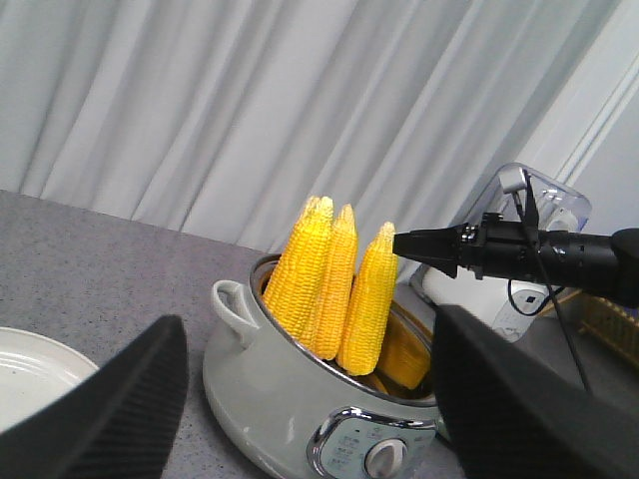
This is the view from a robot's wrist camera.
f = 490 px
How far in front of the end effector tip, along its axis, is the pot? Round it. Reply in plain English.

0.22 m in the pointing direction.

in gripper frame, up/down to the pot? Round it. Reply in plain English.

Offset is 0.23 m down.

